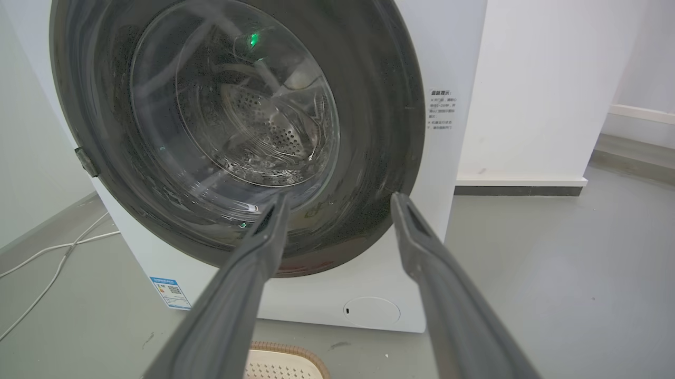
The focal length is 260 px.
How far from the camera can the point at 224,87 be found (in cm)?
38.6

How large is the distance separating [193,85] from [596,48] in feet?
3.10

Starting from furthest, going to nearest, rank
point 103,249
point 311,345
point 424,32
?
point 103,249
point 311,345
point 424,32

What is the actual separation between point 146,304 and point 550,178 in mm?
1278

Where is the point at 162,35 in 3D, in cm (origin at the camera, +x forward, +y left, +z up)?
(31.8, 21.6, 19.0)

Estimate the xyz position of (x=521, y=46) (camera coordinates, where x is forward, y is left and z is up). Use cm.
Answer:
(67.0, -49.2, 37.4)

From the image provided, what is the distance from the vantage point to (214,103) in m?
0.40

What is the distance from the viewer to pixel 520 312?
1.816 feet

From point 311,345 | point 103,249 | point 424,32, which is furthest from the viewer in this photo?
point 103,249

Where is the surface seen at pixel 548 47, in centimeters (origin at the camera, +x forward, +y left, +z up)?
(65.9, -55.8, 36.6)

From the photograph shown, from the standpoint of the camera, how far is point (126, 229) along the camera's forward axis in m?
0.49

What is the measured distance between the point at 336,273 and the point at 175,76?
414 millimetres

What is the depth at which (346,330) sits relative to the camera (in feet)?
1.92

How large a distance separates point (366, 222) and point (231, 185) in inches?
9.98

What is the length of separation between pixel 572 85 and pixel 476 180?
368 millimetres

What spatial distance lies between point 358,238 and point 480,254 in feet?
1.69

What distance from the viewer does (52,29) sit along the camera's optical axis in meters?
0.29

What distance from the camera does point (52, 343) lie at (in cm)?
60.4

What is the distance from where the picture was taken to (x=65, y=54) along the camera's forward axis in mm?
307

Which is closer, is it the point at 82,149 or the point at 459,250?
the point at 82,149

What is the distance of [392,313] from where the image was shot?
0.52 meters

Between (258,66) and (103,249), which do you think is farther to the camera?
(103,249)

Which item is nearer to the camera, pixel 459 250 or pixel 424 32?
pixel 424 32
